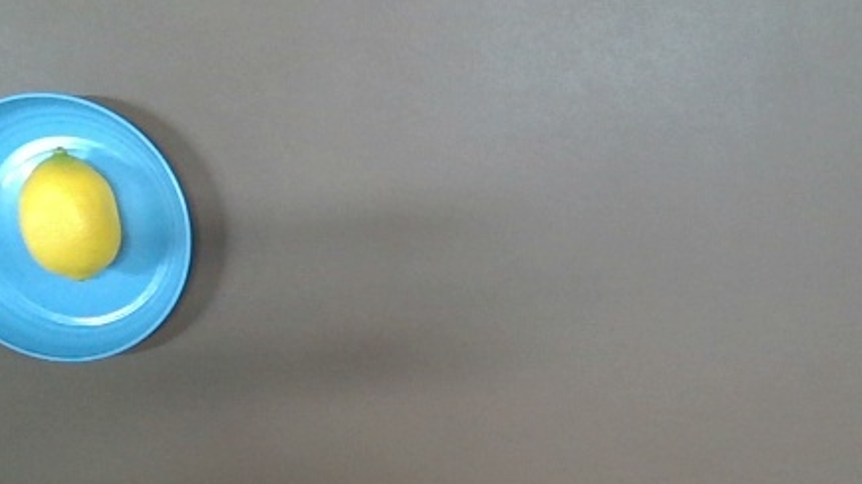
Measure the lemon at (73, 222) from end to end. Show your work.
Real size: about 7.7 cm
Edges: (27, 176), (111, 260)
Apparent size = sqrt((111 - 27)^2 + (260 - 176)^2) = 119 px
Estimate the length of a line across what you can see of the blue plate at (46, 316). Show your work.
Real size: about 19.4 cm
Edges: (56, 96), (56, 360)
Apparent size = 360 - 96 = 264 px
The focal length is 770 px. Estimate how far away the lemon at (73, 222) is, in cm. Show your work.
Depth = focal length * real size / apparent size = 770 * 7.7 / 119 = 49.8 cm
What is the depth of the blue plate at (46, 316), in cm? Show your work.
Depth = focal length * real size / apparent size = 770 * 19.4 / 264 = 56.6 cm
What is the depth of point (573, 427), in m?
0.61
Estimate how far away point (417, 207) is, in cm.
57.1
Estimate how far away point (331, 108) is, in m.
0.56
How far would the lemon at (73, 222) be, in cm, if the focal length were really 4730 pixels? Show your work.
Depth = focal length * real size / apparent size = 4730 * 7.7 / 119 = 306.1 cm
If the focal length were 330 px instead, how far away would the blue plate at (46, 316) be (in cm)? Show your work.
Depth = focal length * real size / apparent size = 330 * 19.4 / 264 = 24.2 cm
